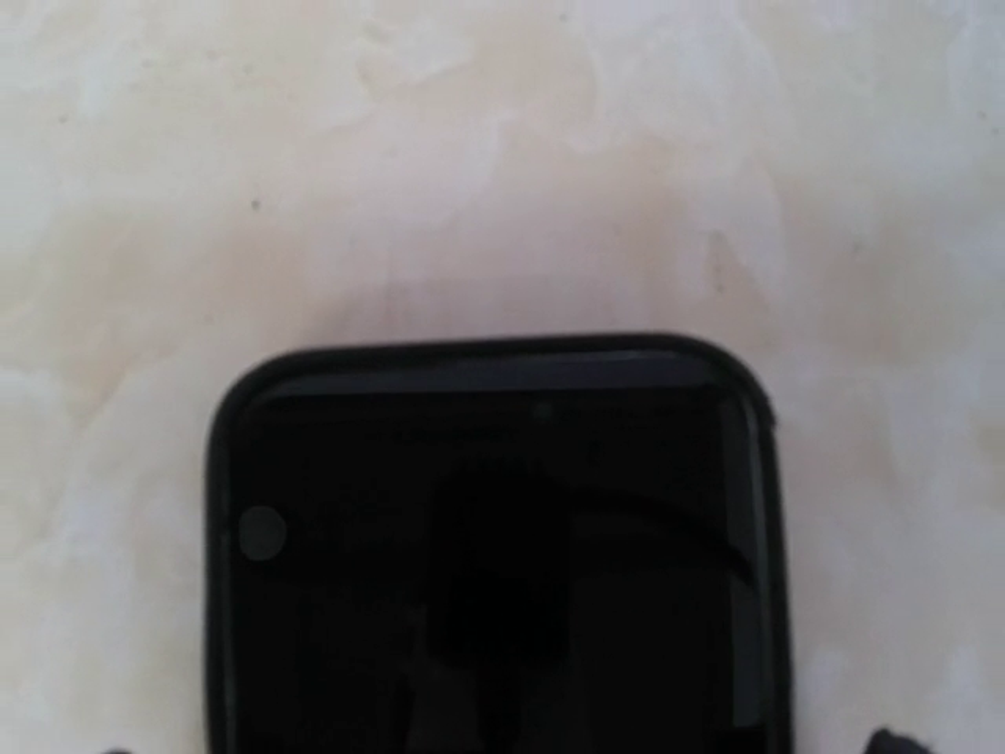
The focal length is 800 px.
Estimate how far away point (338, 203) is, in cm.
12.4
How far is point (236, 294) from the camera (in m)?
0.121
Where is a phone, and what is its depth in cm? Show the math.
Position in the image: (500, 545)
Edges: (208, 545), (782, 545)
Apparent size = 782 - 208 = 574 px
Real size: about 7.7 cm
Depth = focal length * real size / apparent size = 800 * 7.7 / 574 = 10.7 cm
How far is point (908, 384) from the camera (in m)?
0.119
